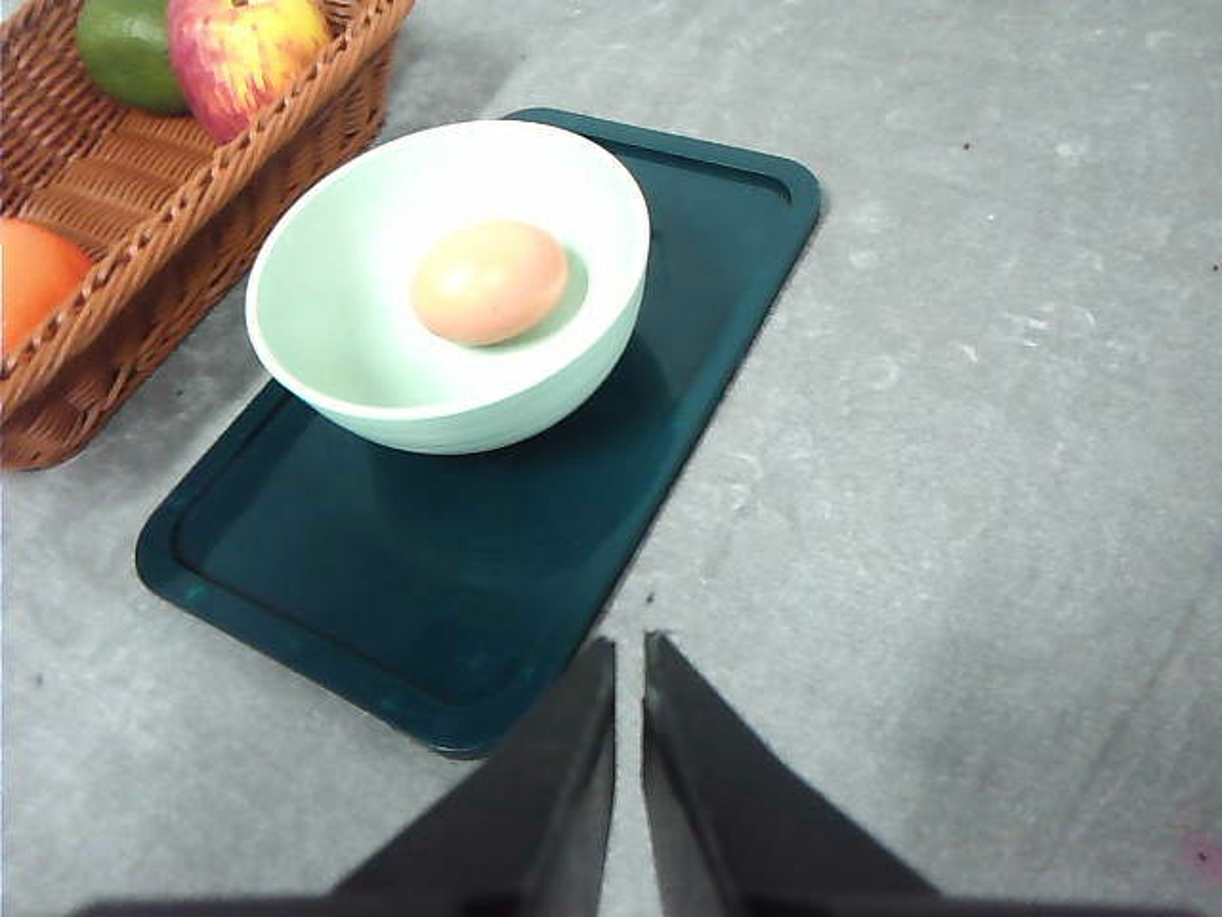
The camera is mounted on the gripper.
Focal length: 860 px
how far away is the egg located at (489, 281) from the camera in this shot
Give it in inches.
11.9 inches.
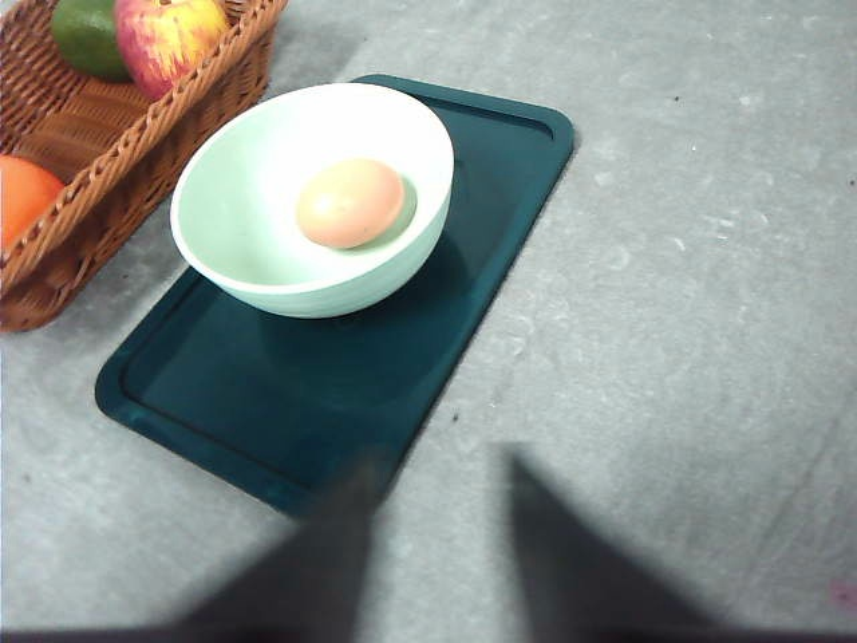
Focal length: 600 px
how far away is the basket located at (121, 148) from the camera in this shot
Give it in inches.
12.5 inches.
